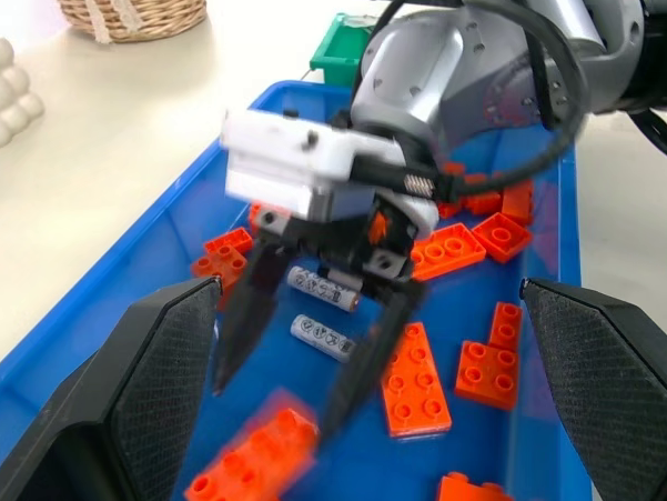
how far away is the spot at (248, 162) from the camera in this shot 5.8 in
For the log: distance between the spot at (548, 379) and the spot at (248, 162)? 4.3 in
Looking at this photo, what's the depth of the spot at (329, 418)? 6.7 in
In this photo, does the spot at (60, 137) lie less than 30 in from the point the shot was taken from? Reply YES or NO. YES
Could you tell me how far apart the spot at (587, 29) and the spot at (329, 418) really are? 7.8 in
